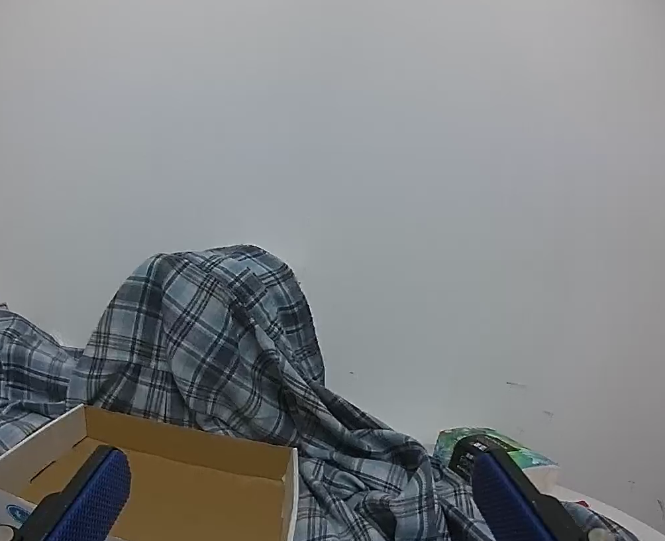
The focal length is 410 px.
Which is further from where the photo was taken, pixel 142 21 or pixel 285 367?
pixel 142 21

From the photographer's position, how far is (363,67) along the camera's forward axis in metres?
0.550

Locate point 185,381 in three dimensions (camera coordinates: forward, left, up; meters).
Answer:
(0.373, 0.145, -0.107)

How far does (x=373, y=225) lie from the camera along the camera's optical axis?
550 mm

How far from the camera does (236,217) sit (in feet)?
1.774

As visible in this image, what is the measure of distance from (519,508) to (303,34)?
634 millimetres

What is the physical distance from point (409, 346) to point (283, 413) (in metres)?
0.215

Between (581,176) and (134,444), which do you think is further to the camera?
(581,176)

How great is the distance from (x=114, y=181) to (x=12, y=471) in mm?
430

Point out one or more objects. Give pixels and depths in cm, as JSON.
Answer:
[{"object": "plaid cloth", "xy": [366, 518], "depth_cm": 31.5}, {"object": "cardboard box", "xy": [167, 506], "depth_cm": 28.7}]

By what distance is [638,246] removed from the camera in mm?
569

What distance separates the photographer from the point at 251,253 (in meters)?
0.438

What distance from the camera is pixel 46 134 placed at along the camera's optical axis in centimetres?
52.6

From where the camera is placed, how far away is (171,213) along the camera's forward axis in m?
0.536

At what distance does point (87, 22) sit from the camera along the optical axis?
531mm

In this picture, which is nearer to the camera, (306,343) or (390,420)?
(306,343)

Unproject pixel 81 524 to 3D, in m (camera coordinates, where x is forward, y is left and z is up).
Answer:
(0.063, 0.054, -0.053)

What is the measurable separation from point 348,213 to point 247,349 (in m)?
0.239
